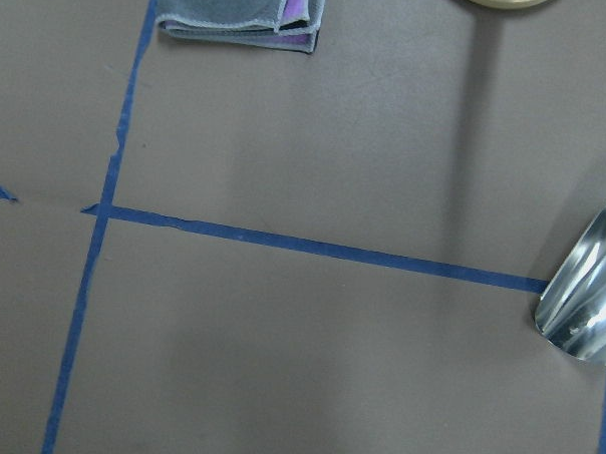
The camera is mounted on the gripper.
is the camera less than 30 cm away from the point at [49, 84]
Nope.

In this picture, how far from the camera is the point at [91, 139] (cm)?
From where the picture was taken, the point at [91, 139] is about 38.1 cm away.

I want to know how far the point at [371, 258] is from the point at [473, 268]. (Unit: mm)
The Euclidean distance from the point at [371, 258] to the point at [473, 268] measures 76 mm.

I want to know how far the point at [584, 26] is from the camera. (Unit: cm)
The estimated depth of the point at [584, 26] from the camera is 36.3 cm.

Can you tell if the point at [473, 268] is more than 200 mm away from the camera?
Yep.

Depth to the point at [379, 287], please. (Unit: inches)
Along the camera's viewing axis, the point at [379, 287] is 13.8 in out.

